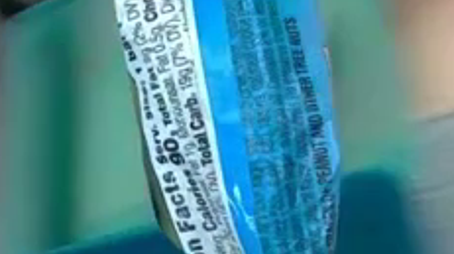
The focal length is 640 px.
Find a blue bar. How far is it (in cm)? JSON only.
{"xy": [242, 115], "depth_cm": 9.5}
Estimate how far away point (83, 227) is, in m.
0.450
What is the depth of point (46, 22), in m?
0.454
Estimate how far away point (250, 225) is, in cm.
9.7
